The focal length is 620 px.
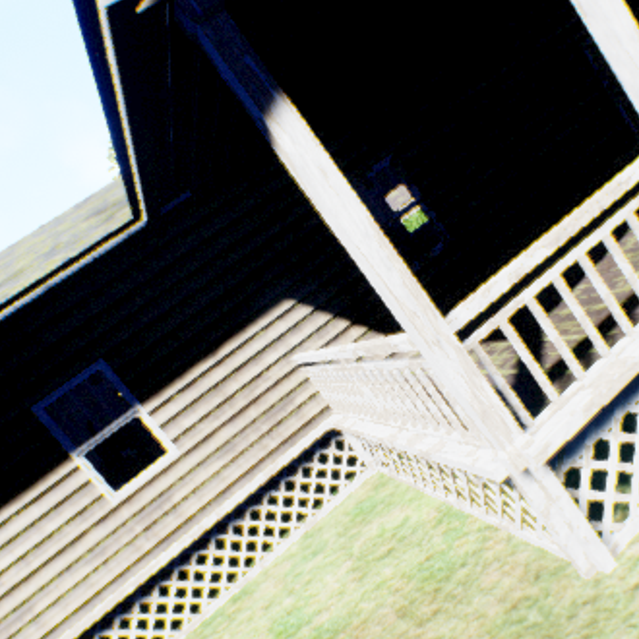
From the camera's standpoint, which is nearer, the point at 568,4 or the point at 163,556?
the point at 163,556

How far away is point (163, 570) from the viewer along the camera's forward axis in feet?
26.9

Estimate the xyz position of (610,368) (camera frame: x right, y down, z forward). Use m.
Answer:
(2.03, 0.35, 4.12)

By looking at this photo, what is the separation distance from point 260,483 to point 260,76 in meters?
5.87

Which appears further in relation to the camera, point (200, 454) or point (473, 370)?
point (200, 454)

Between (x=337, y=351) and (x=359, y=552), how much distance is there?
2464 mm

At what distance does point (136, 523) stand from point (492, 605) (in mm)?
5157

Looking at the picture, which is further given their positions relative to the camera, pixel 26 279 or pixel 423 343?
pixel 26 279

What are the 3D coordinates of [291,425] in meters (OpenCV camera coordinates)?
(-0.36, 1.51, 8.62)

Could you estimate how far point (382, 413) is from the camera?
252 inches

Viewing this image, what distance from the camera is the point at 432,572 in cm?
547

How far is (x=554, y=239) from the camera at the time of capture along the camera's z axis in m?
4.18

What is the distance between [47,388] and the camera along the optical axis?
8028mm

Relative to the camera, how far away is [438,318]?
388cm

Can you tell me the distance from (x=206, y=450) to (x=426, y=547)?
3552mm

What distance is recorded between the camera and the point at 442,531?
602 centimetres

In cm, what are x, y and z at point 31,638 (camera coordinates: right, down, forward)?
(-352, 396, 770)

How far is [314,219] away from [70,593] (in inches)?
230

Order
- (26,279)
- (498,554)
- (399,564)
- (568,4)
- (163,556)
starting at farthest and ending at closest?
1. (568,4)
2. (163,556)
3. (26,279)
4. (399,564)
5. (498,554)

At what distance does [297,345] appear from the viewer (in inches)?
345

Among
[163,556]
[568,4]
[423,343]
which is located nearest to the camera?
[423,343]

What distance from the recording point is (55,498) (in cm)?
792

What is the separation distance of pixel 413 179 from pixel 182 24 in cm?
595
